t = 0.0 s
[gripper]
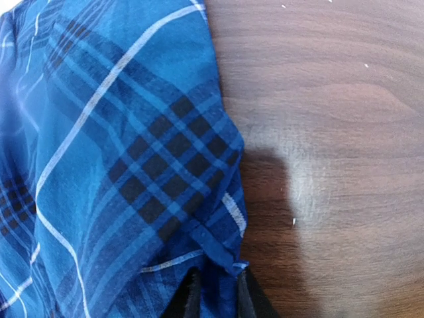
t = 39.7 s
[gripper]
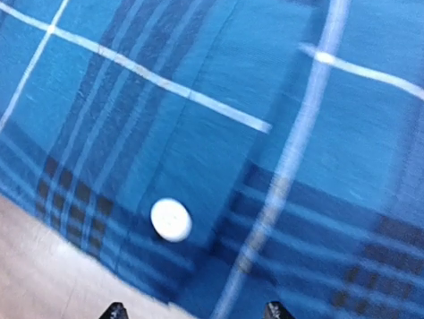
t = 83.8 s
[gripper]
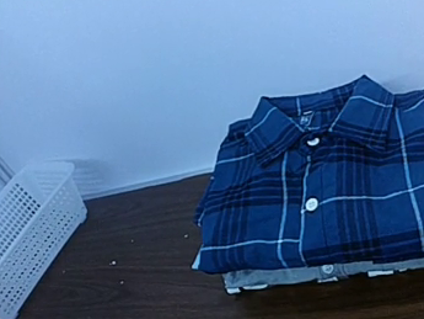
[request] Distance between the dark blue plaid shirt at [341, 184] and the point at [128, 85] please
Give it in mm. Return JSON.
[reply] {"estimate_mm": 427}
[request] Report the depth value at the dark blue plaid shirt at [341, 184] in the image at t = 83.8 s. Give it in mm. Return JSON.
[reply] {"estimate_mm": 366}
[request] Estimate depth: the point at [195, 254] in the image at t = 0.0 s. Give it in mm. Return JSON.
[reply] {"estimate_mm": 85}
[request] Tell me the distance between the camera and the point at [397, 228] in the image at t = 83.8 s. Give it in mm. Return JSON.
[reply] {"estimate_mm": 316}
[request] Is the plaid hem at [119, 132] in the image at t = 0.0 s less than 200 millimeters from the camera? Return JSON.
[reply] {"estimate": true}
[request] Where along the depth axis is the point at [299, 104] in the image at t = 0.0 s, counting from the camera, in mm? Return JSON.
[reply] {"estimate_mm": 101}
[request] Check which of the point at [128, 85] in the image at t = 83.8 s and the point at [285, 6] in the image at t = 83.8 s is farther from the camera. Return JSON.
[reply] {"estimate": "point at [128, 85] in the image at t = 83.8 s"}
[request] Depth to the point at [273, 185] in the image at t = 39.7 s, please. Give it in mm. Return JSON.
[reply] {"estimate_mm": 103}
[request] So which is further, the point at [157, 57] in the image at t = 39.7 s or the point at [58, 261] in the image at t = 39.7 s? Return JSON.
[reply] {"estimate": "point at [58, 261] in the image at t = 39.7 s"}
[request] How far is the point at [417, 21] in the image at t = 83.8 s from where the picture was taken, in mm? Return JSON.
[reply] {"estimate_mm": 469}
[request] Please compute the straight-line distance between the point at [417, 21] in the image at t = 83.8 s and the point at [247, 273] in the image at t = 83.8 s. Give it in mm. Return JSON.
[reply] {"estimate_mm": 377}
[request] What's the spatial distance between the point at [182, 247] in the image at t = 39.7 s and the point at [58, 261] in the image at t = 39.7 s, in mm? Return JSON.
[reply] {"estimate_mm": 77}
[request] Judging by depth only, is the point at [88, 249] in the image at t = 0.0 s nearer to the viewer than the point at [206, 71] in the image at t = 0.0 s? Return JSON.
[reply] {"estimate": true}
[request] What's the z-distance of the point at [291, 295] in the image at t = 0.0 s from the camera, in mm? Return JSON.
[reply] {"estimate_mm": 87}
